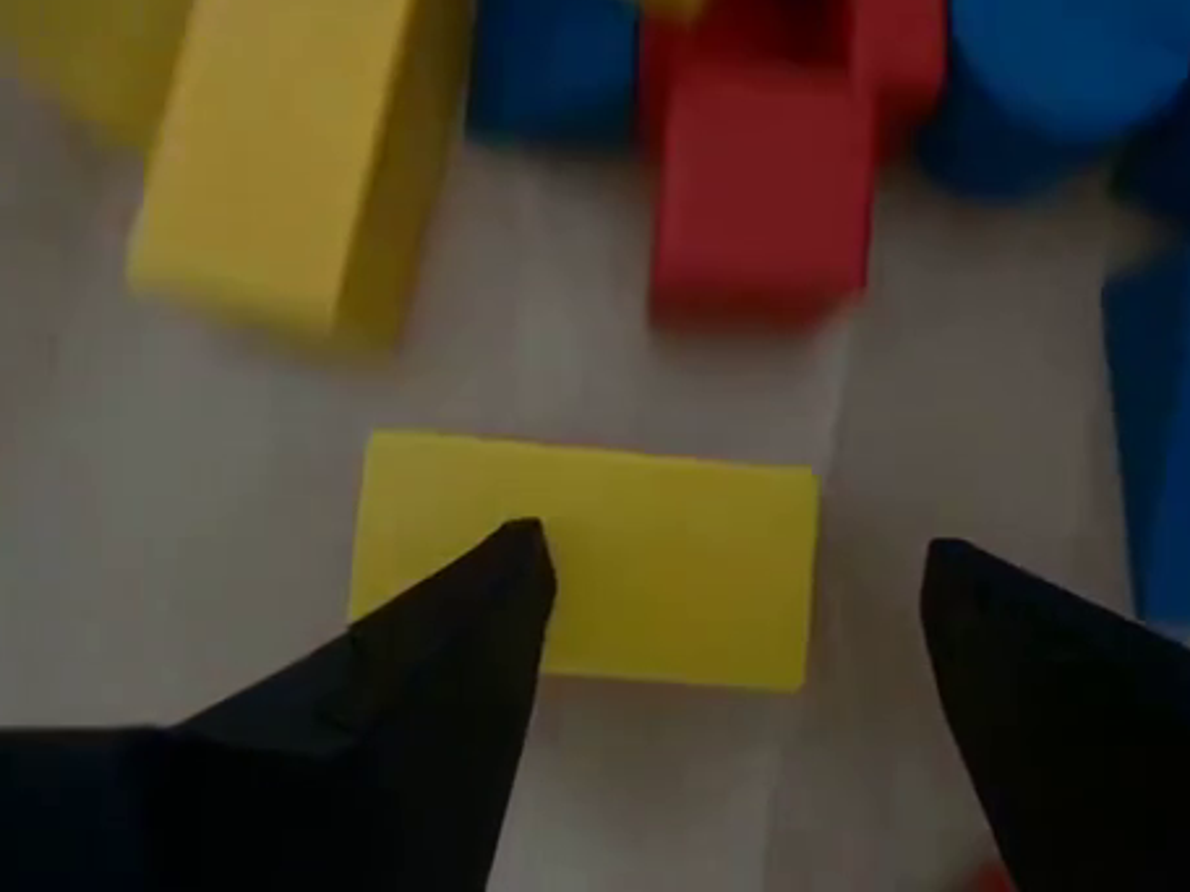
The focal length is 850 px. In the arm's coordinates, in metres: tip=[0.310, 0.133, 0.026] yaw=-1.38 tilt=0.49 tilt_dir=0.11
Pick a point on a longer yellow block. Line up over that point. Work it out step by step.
Longer yellow block: at (682, 535)
Spot straight below the gripper: (731, 570)
Gap right in the picture ≈ -0.006 m
Gap up in the picture ≈ 0.004 m
Picture right, in the arm's axes = (cos(yaw), sin(yaw)) = (cos(-1.38), sin(-1.38)) = (0.190, -0.982)
Picture up, in the arm's axes = (-sin(yaw), cos(yaw)) = (0.982, 0.190)
Move = gap right × picture right + gap up × picture up = -0.006 × (0.190, -0.982) + 0.004 × (0.982, 0.190) = (0.003, 0.007) m
New position = tip + move = (0.310, 0.133) + (0.003, 0.007) = (0.313, 0.140) m
Distance to move = √(0.003² + 0.007²) = 0.008 m
Lined up already (within 0.02 m)? 0.008 < 0.02, so yes
